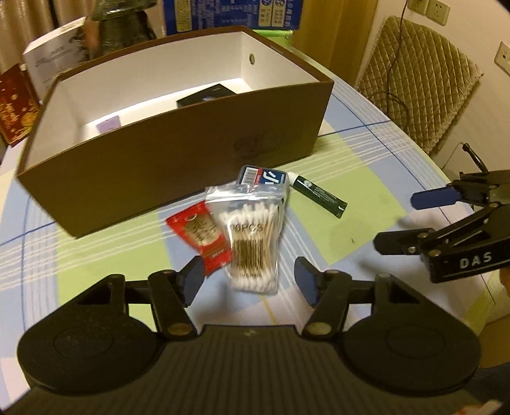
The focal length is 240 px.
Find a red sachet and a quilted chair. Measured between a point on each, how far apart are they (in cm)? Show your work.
Red sachet: pixel (201, 233), depth ≈ 21.9 cm
Quilted chair: pixel (418, 83), depth ≈ 58.9 cm
Gap in the image plane ≈ 76.5 cm
Depth gap = 58.9 − 21.9 = 37.0 cm
Distance = √(gap in the image plane² + depth gap²) = √(76.5² + 37.0²) = 85.0 cm
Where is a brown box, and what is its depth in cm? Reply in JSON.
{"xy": [178, 166], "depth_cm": 22.8}
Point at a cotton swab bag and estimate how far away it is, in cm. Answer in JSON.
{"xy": [252, 243], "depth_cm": 19.9}
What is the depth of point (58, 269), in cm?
20.5
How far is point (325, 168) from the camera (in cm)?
31.1
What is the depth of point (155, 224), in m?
0.250
